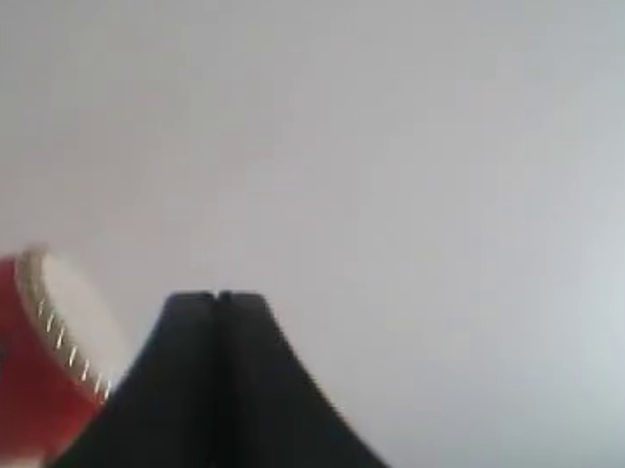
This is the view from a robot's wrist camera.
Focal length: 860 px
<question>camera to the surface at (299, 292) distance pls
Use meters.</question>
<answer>Its depth is about 0.910 m.</answer>
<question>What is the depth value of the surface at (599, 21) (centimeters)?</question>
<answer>I'd estimate 80.4 cm.</answer>
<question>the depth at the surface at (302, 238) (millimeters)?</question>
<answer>Approximately 862 mm.</answer>
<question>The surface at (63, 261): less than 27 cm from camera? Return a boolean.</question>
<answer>False</answer>
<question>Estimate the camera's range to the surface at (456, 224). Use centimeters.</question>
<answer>I'd estimate 91.6 cm.</answer>
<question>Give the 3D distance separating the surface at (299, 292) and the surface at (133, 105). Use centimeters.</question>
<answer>I'd say 29.9 cm.</answer>
